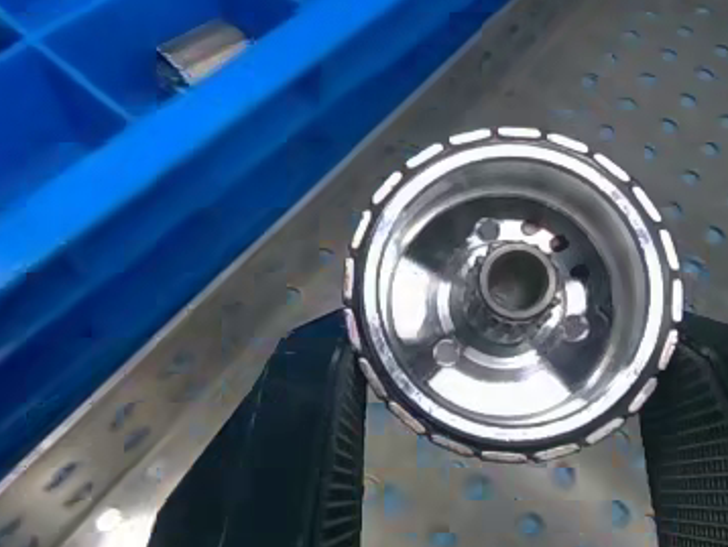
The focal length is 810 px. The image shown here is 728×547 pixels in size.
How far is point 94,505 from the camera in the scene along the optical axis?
19.3 cm

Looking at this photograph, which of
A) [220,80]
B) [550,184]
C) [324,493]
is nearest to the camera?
[324,493]

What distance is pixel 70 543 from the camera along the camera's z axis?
0.189m

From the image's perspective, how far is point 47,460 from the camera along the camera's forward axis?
16.3 centimetres

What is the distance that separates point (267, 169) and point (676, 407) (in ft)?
0.466

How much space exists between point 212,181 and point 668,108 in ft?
0.546

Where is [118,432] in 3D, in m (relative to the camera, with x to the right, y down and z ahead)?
(-0.054, 0.035, 0.181)

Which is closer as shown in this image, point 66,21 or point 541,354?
point 541,354

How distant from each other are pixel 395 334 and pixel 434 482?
0.399 feet

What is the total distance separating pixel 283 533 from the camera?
0.207ft

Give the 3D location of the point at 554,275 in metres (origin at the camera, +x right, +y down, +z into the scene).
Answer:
(0.020, 0.000, 0.084)

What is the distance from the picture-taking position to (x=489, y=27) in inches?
8.91

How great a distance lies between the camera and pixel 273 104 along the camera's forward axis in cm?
19.2

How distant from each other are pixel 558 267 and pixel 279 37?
12.2 cm

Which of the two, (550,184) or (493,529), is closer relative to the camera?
(550,184)

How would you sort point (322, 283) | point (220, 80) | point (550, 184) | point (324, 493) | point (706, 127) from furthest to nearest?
point (706, 127) → point (322, 283) → point (220, 80) → point (550, 184) → point (324, 493)

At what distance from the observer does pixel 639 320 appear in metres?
0.084

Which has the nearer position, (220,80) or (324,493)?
(324,493)

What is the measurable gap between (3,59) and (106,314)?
0.070 meters

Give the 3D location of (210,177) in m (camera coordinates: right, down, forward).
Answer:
(-0.036, -0.022, 0.190)

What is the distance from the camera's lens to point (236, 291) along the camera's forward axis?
0.191 metres

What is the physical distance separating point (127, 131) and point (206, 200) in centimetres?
2.8

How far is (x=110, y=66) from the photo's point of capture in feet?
0.747
